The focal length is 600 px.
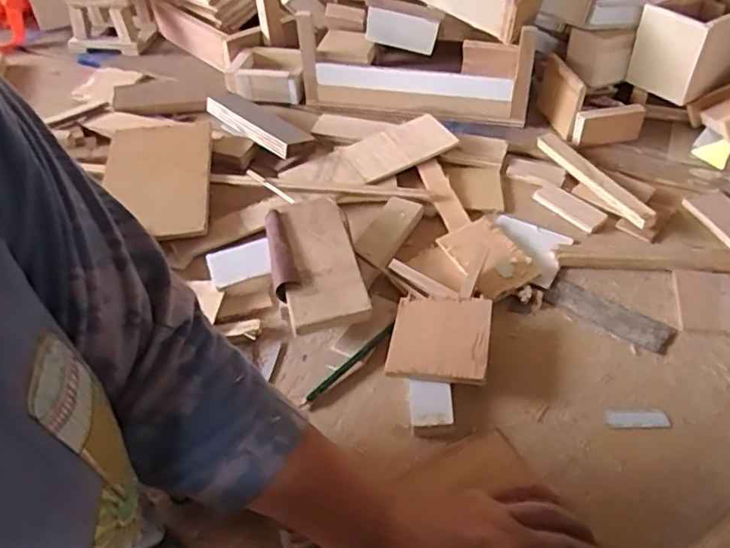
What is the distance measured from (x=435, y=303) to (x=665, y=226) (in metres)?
0.281

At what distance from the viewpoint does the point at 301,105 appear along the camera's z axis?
818mm

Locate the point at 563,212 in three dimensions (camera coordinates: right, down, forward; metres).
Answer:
(0.215, -0.067, 0.639)

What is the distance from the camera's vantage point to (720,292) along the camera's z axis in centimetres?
54.9

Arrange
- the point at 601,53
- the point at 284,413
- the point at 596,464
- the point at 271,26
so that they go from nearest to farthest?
the point at 284,413, the point at 596,464, the point at 601,53, the point at 271,26

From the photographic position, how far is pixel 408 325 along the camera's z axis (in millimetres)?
521

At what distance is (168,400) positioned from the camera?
0.358 meters

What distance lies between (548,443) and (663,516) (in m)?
0.092

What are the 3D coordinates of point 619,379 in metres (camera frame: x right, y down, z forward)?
(0.213, 0.088, 0.493)

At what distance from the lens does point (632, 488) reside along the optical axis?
0.431 meters

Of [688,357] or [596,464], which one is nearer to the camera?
[596,464]

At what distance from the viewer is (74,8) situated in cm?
94.3

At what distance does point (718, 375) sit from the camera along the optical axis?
0.493 meters

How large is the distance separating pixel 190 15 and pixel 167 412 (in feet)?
2.479

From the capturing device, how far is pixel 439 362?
485mm

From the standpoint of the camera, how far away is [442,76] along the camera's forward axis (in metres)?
0.737

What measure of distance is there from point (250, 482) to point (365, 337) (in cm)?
20.4

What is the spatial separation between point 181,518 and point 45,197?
0.265m

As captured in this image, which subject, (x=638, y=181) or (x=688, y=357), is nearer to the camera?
(x=688, y=357)

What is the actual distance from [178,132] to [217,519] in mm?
481

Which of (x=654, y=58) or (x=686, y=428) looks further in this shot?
(x=654, y=58)

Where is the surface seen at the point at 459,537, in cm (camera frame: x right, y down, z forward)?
(5.8, 16.1, 36.6)

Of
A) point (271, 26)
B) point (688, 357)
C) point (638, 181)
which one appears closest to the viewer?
point (688, 357)
